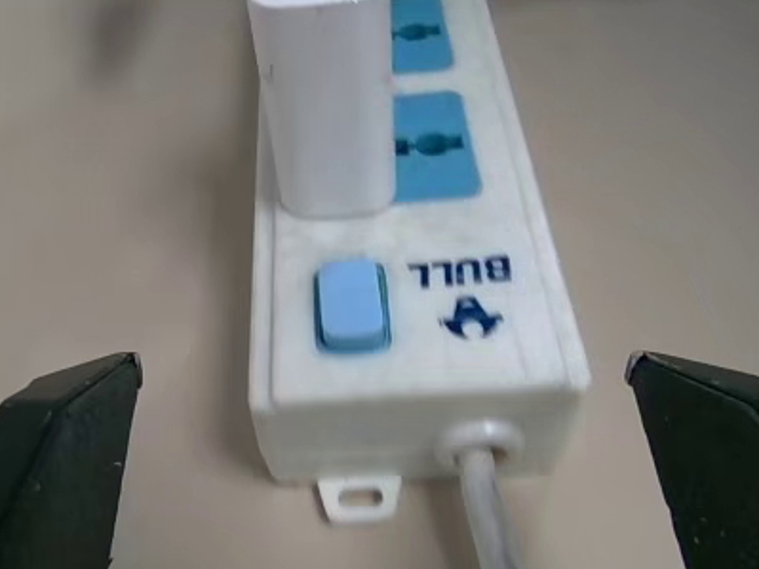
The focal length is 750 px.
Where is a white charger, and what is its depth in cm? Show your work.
Location: (322, 56)
Edges: (255, 53), (390, 50)
Size in pixels = √((390 − 255)² + (53 − 50)²) = 135 px
True size ≈ 2.5 cm
Distance from the camera = focal length × true size / size in pixels = 750 × 2.5 / 135 = 13.9 cm
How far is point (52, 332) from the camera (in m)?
0.203
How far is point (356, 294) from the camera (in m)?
0.150
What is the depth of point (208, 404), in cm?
18.1
